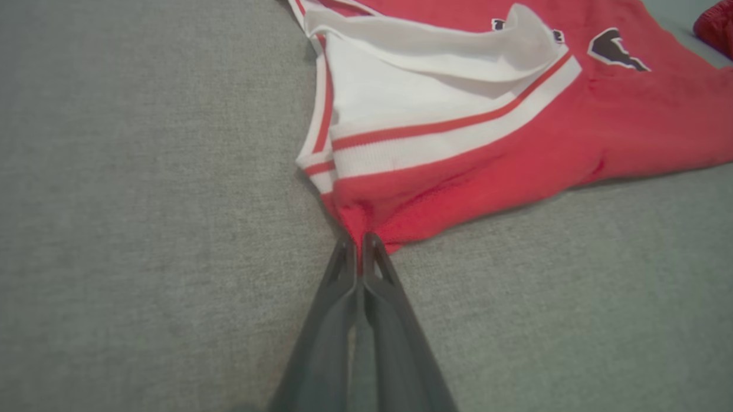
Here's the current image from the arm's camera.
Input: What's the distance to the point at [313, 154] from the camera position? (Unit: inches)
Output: 4.3 in
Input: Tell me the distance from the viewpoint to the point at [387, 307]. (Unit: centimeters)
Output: 7.1 cm
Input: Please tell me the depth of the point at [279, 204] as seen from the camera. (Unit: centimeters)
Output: 10.5 cm
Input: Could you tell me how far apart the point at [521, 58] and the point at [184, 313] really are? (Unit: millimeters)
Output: 186 mm
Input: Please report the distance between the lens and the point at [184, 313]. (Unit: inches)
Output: 3.2 in
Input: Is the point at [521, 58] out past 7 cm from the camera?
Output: Yes
